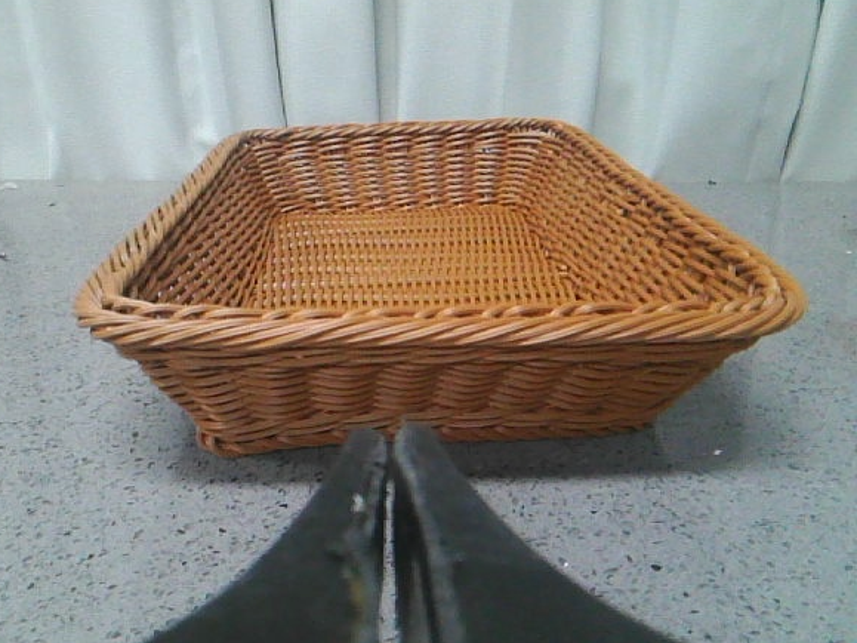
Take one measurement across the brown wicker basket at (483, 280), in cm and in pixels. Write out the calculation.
True size ≈ 23.9 cm
Edges: (75, 301), (773, 263)
Size in pixels = √((773 − 75)² + (301 − 263)²) = 699 px
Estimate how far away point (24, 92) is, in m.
0.65
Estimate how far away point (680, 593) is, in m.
0.21
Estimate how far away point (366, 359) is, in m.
0.23
